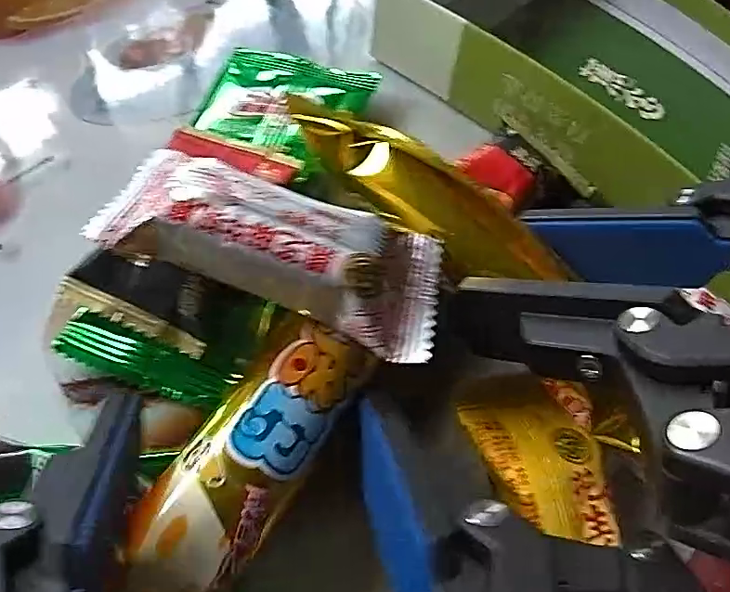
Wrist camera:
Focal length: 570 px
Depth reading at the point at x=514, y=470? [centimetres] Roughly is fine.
12 cm
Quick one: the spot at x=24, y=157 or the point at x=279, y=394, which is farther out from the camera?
The spot at x=24, y=157
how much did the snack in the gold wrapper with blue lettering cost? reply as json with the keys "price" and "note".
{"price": null, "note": "can't tell the price from the photo"}
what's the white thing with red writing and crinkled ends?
a wrapped snack or candy
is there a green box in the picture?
yes, there's a green box in view.
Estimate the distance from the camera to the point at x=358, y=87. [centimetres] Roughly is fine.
19 cm
